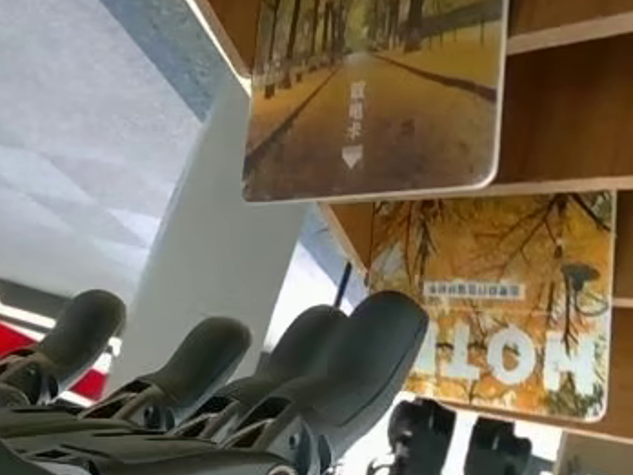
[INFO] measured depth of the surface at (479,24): 11.5 centimeters
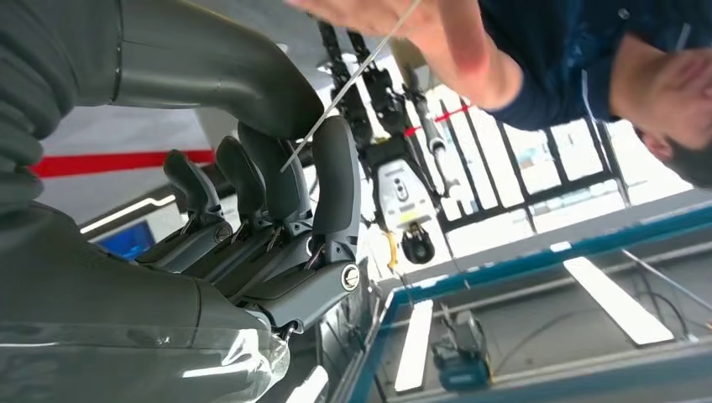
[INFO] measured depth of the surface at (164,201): 242.7 centimeters
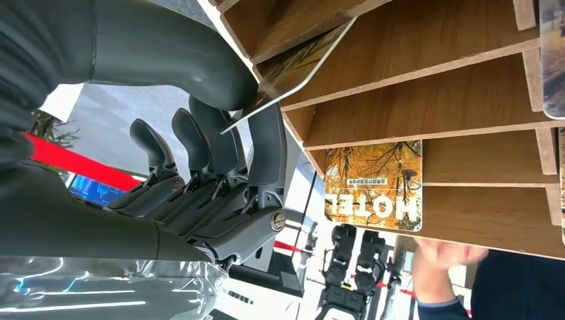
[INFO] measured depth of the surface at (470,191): 14.0 centimeters
